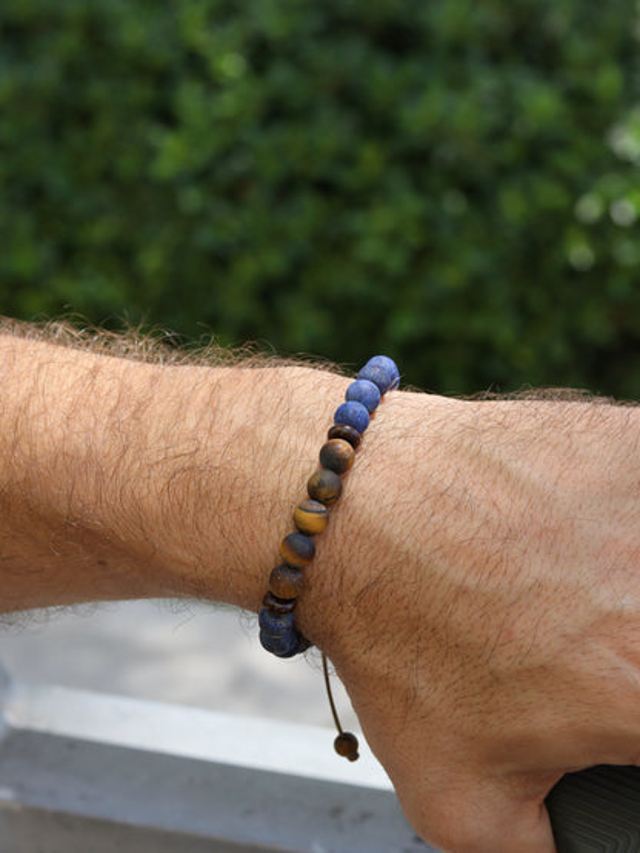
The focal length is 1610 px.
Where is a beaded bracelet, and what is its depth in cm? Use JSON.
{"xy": [317, 522], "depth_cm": 36.3}
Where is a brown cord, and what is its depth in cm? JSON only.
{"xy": [343, 736], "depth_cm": 39.7}
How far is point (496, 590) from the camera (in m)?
0.355
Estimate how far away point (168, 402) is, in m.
0.391
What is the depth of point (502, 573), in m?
0.355
